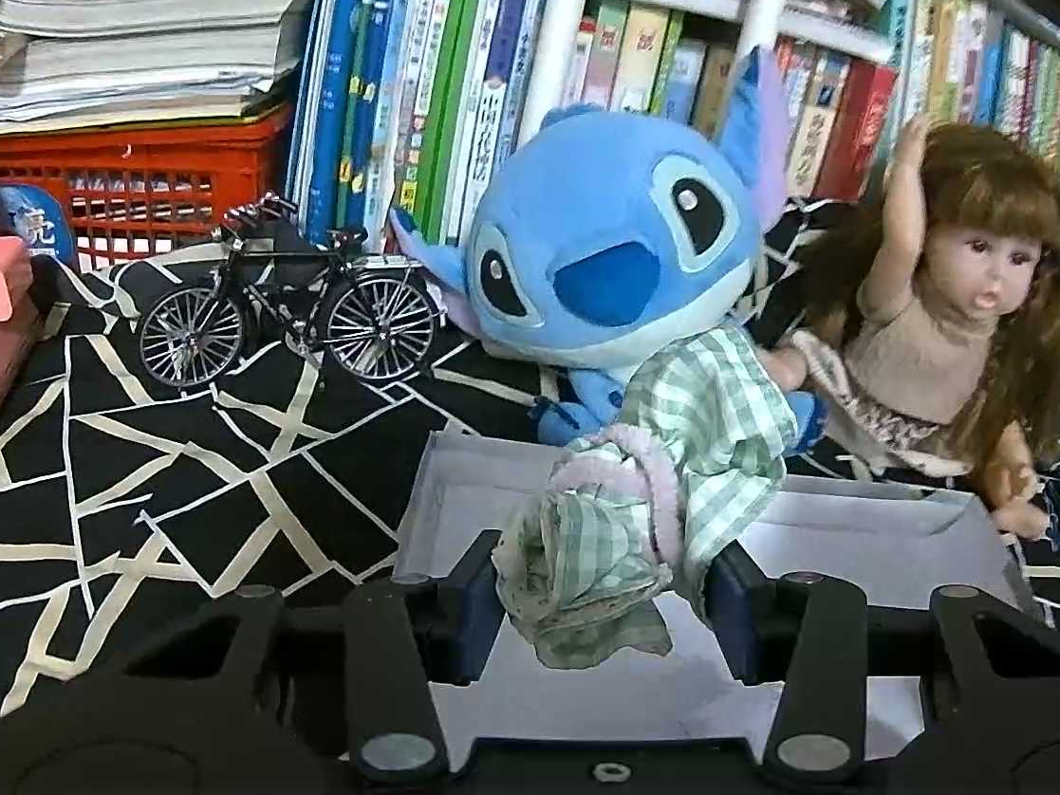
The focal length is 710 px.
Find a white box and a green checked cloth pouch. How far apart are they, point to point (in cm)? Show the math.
White box: at (882, 538), depth: about 36.4 cm
Green checked cloth pouch: at (663, 481), depth: about 13.5 cm
Difference in the image plane: about 15.5 cm
Depth difference = 36.4 - 13.5 = 22.9 cm
Straight-line distance = sqrt(difference in the image plane^2 + depth difference^2) = sqrt(15.5^2 + 22.9^2) = 27.7 cm
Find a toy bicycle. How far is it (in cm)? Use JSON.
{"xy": [288, 320], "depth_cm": 37.1}
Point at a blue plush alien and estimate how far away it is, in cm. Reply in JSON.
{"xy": [616, 263], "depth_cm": 30.7}
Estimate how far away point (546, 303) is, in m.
0.322
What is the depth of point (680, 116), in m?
0.428
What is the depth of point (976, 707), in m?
0.059
